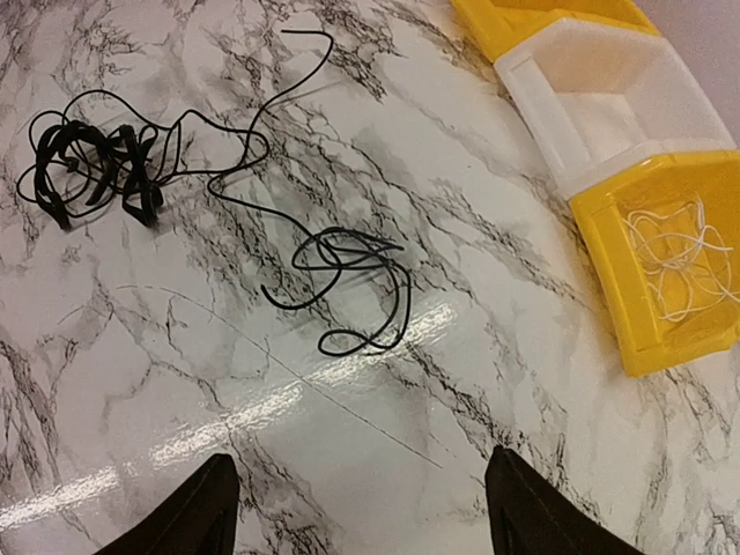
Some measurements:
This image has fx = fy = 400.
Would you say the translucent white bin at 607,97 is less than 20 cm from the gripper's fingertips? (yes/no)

No

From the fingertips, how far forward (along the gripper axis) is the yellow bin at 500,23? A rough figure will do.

25 cm

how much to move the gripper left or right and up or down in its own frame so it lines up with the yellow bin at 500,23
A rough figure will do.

11 cm to the right, 15 cm up

